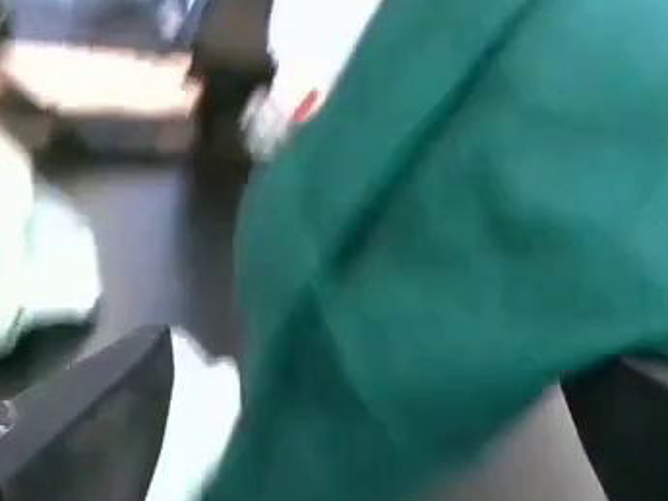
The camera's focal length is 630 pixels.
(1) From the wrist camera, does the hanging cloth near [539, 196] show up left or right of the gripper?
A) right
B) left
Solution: A
